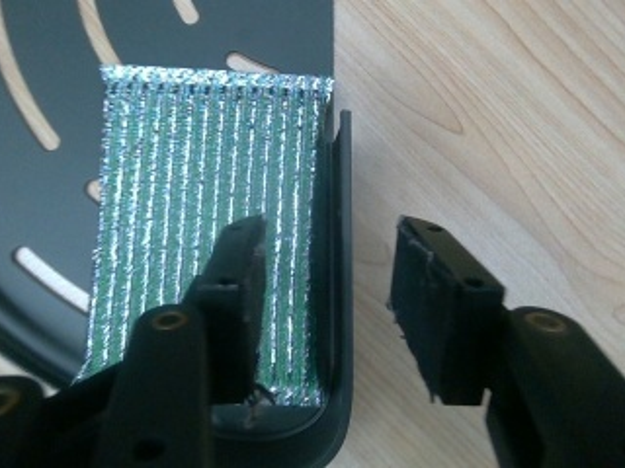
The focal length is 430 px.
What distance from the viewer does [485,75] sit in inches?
7.60

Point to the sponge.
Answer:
(190,195)

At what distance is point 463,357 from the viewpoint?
7.8 cm

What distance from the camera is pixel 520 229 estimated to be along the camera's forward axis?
188 millimetres

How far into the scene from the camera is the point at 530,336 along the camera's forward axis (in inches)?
2.70

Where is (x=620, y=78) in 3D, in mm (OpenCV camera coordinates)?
(139, -70, 198)

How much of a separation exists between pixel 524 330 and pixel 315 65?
150 mm

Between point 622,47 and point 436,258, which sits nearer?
point 436,258

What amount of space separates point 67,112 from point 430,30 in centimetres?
16.3

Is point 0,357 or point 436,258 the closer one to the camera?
point 436,258

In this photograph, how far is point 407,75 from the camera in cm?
19.0

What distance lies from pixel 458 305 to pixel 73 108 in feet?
0.57

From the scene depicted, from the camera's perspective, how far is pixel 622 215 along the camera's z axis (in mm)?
193

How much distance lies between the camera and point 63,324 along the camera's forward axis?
0.546 feet

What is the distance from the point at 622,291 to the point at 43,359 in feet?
0.80

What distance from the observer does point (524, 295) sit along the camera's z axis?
18.6 centimetres

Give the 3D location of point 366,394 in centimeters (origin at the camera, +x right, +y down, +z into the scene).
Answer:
(2.2, 6.6, 17.6)

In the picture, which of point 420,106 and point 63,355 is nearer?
point 63,355
